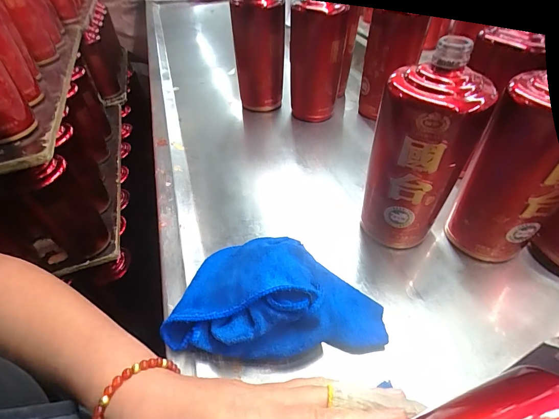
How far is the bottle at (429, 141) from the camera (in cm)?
29.4
